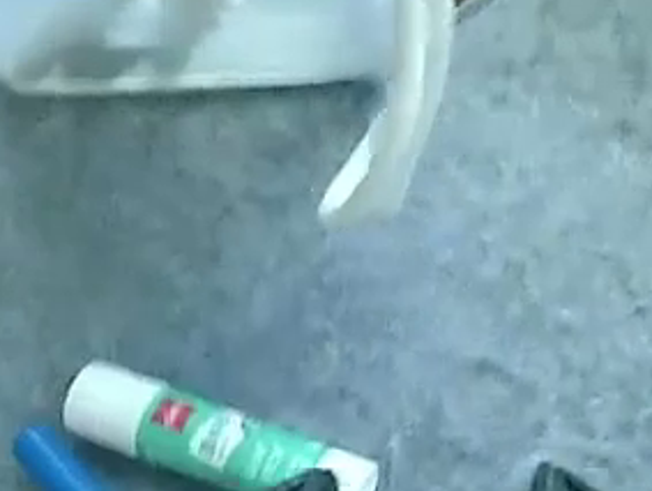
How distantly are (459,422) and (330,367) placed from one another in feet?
0.126

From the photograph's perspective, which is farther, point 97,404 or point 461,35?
point 461,35

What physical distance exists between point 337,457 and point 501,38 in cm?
14.4

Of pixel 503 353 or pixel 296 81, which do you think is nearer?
pixel 503 353

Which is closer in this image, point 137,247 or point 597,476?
point 597,476

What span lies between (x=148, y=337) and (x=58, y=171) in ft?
0.213

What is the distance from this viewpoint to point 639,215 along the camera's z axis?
0.937 feet

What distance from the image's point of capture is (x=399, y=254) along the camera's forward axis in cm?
29.2

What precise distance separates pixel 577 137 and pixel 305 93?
0.084 meters

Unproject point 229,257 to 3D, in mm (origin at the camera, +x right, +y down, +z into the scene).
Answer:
(-28, 3, 301)

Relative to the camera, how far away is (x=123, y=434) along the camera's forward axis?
26.6 centimetres

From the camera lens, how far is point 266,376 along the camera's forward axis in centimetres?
28.2

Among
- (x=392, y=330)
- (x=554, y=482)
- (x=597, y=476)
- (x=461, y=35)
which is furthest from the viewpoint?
(x=461, y=35)

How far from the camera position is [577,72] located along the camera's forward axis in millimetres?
311

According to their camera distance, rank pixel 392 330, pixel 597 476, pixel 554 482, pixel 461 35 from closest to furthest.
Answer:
1. pixel 554 482
2. pixel 597 476
3. pixel 392 330
4. pixel 461 35

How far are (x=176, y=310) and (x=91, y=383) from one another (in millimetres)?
36

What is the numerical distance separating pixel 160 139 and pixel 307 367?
0.090 metres

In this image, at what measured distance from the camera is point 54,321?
301mm

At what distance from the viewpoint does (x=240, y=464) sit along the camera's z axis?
25.4cm

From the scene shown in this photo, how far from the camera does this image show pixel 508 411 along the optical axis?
26.6 centimetres

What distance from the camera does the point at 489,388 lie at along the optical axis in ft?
0.885

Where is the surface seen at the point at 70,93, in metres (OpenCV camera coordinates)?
(-0.079, -0.047, 0.334)

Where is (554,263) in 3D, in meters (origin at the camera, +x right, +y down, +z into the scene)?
(0.063, 0.005, 0.283)
